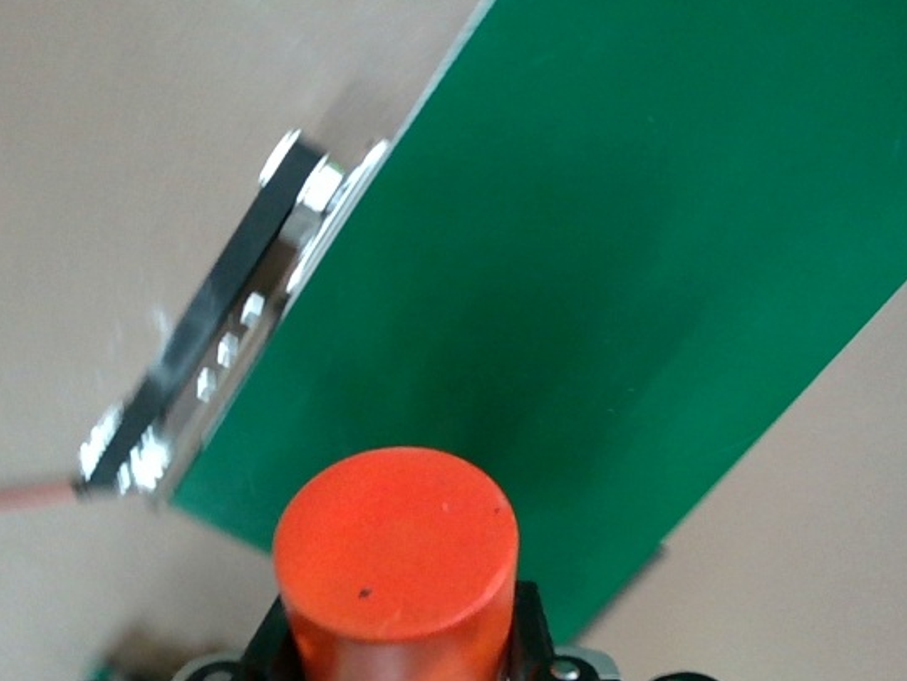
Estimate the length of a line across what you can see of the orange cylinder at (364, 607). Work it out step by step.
True size ≈ 4.1 cm
Opposite edges: (284, 607), (513, 607)
Size in pixels = 513 - 284 = 229 px
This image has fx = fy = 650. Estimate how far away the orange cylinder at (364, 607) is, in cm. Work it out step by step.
Distance = focal length * true size / size in pixels = 650 * 4.1 / 229 = 11.6 cm
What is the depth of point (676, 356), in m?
0.195
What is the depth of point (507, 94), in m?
0.165
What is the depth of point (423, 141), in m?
0.168
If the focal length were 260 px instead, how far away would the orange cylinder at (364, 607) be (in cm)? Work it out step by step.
Distance = focal length * true size / size in pixels = 260 * 4.1 / 229 = 4.7 cm
